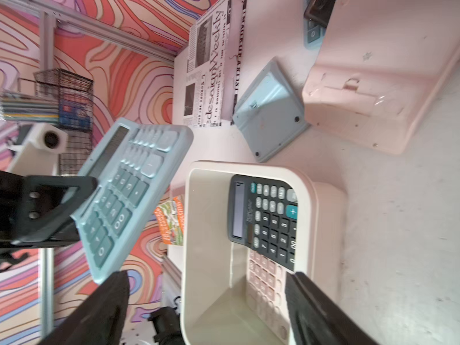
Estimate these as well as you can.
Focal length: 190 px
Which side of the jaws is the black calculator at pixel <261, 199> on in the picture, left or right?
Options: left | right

right

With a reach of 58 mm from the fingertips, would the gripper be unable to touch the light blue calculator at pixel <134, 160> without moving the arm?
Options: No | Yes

Yes

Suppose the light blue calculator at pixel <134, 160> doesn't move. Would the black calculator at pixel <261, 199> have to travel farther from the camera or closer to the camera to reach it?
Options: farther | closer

closer

